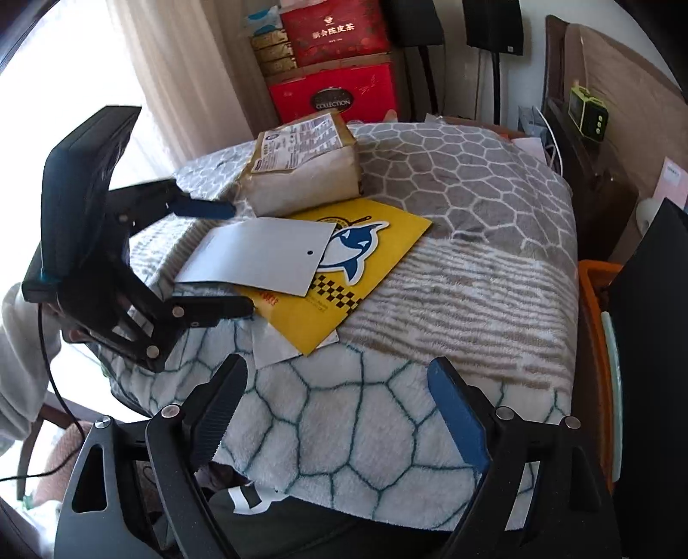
Estimate how far from the lens the surface at (234, 182) is. Answer in cm. Tell me briefly. Answer: 27.2 cm, roughly.
When you look at this photo, can you tell me which of the two, the surface at (285, 470) or the surface at (158, 404), is positioned farther away from the camera that took it? Answer in a sentence. Answer: My answer is the surface at (158, 404).
Estimate the distance between the camera and the surface at (367, 317). Answer in cm. Tell me briefly. Answer: Depth: 14.0 cm.
Please tell me the depth of the surface at (479, 316) as seen from the camera. Answer in cm. Tell me briefly. Answer: 12.4 cm or so.
